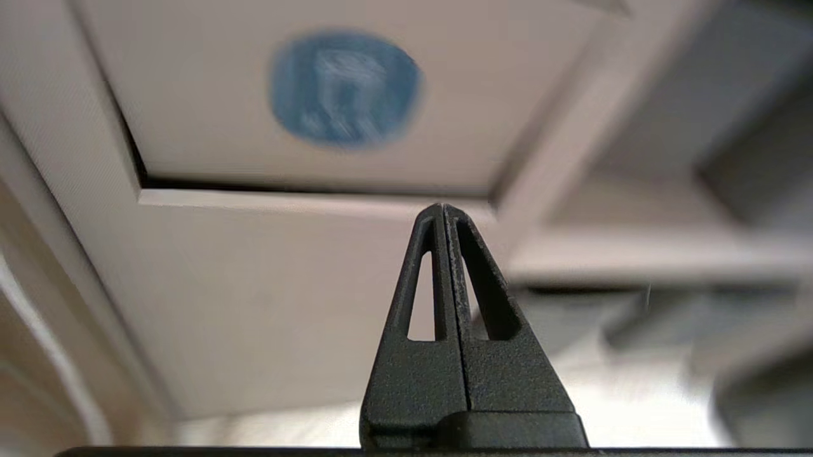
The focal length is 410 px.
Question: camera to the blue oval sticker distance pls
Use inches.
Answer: 10.7 inches

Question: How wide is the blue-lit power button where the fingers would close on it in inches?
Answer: I can't find the blue-lit power button in this picture.

